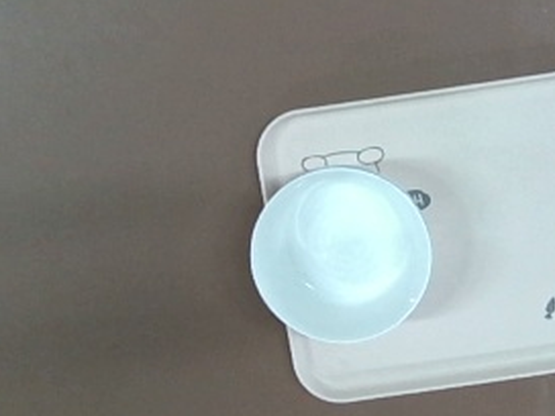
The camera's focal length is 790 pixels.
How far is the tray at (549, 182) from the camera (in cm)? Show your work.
Actual span ≈ 22.0 cm
Edges: (464, 85), (507, 378)
Span in the image = √((507 - 464)² + (378 - 85)²) = 296 px
Depth = focal length × actual span / span in the image = 790 × 22.0 / 296 = 58.7 cm
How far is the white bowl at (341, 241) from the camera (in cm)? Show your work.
Actual span ≈ 12.0 cm
Edges: (251, 254), (431, 254)
Span in the image = 431 - 251 = 180 px
Depth = focal length × actual span / span in the image = 790 × 12.0 / 180 = 52.7 cm
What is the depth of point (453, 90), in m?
0.560
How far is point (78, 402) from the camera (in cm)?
59.1
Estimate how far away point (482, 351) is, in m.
0.586
